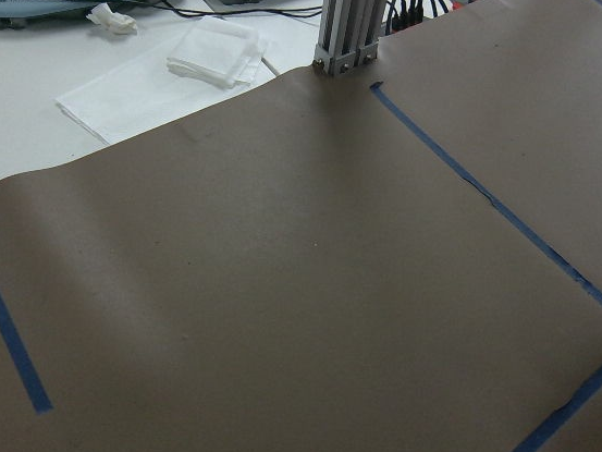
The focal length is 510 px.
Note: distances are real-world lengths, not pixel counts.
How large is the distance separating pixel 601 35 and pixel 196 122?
1.736ft

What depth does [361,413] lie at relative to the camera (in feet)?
1.15

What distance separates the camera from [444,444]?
34.3 centimetres

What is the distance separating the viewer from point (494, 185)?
48.2 cm

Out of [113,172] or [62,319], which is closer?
[62,319]

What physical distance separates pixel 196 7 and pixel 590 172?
586 mm

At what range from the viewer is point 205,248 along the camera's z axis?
0.41 metres

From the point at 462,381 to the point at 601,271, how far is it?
0.17 m

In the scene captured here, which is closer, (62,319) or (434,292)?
(62,319)

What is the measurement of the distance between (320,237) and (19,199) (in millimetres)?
253

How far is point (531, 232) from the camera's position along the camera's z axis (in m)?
0.45

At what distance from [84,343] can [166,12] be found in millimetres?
557

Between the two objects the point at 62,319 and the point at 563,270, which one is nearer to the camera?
the point at 62,319

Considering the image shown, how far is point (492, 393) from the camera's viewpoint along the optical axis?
0.37 m

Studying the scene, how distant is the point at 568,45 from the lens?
0.62 meters

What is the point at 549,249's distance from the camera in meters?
0.44

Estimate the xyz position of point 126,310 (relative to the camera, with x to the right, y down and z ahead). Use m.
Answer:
(-0.130, 0.063, 0.380)

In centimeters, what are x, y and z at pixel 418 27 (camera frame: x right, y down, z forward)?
(14.2, -24.0, 61.4)

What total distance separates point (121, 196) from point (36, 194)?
0.227ft

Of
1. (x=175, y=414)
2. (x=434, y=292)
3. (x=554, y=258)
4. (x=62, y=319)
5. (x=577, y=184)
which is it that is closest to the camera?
(x=175, y=414)

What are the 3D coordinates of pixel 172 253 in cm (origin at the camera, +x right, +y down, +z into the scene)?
(-10.4, 2.2, 41.0)

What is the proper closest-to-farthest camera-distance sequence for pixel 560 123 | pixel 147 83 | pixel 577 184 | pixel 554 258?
pixel 554 258 < pixel 577 184 < pixel 560 123 < pixel 147 83

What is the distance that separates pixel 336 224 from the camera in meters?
0.44
